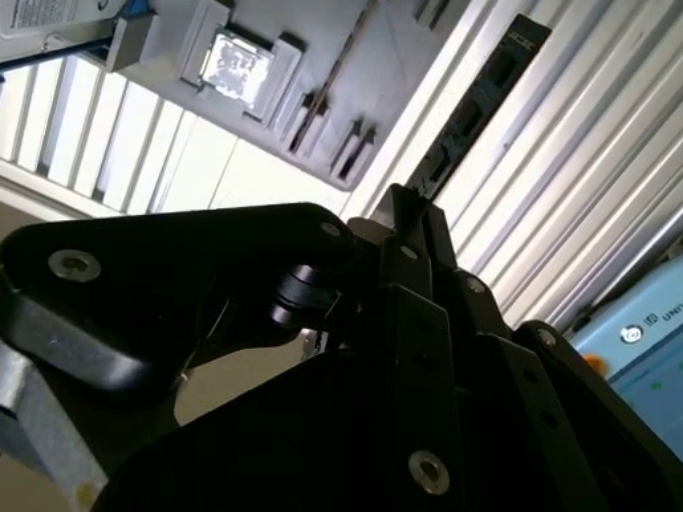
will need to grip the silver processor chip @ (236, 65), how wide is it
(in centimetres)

approximately 4 cm

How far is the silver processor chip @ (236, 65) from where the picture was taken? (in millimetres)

approximately 315 mm

